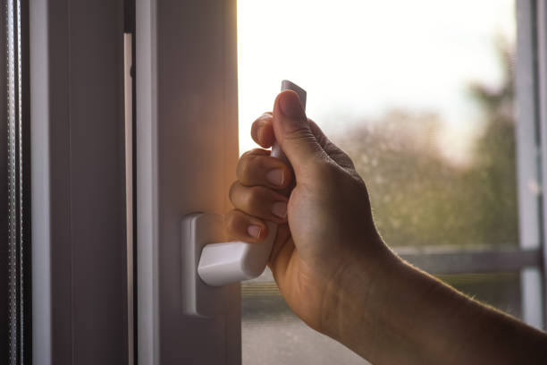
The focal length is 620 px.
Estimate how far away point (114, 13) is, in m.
0.413
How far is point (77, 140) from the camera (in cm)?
39.1
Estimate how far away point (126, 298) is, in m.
0.419
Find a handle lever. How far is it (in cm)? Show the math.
Pixel: (240, 251)
Edges: (219, 285), (305, 92)
Apparent size = √((305 - 219)² + (285 - 92)²) = 211 px
True size ≈ 13.5 cm
Distance from the camera = focal length × true size / apparent size = 620 × 13.5 / 211 = 39.7 cm
